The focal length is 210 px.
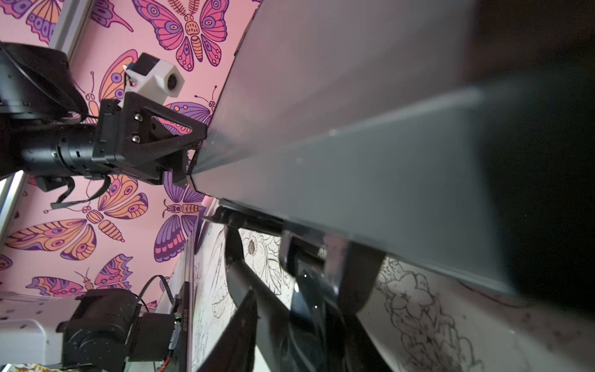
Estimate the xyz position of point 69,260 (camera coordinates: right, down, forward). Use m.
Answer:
(-0.590, 0.193, 0.555)

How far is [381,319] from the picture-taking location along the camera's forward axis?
112 mm

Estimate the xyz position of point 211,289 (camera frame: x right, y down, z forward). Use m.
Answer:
(-0.131, 0.161, 0.338)

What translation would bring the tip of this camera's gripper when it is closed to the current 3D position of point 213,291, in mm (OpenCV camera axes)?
(-125, 110, 235)

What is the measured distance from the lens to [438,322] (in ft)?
0.30

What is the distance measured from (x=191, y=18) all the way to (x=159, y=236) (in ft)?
1.85

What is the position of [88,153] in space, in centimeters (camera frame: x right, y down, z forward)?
(-21.4, -2.8, 22.0)

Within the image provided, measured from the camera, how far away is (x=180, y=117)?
0.719ft

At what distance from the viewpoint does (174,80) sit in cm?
27.7

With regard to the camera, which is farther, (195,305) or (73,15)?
(73,15)

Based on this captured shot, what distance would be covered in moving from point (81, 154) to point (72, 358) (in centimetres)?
24.8

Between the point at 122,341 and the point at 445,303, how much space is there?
0.41 metres

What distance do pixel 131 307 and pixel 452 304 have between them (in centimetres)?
44.5

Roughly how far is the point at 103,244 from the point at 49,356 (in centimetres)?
39.4

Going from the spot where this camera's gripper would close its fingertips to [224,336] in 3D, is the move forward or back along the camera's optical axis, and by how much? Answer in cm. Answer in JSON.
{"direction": "back", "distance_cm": 2.7}

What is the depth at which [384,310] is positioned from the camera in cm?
11.3

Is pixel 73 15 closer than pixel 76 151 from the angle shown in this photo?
No

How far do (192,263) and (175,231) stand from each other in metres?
0.19

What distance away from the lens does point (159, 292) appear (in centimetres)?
68.9

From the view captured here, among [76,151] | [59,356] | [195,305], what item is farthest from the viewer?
[195,305]

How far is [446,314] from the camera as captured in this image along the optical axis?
9.1 cm

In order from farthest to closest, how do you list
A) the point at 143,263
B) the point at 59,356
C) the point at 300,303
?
the point at 143,263 → the point at 59,356 → the point at 300,303

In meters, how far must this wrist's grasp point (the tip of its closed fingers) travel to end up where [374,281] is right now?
0.05

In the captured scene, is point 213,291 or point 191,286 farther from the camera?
point 191,286

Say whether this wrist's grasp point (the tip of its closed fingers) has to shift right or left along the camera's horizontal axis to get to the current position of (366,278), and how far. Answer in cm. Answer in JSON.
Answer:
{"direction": "right", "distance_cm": 2.0}

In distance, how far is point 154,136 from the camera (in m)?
0.25

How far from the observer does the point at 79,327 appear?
0.28 meters
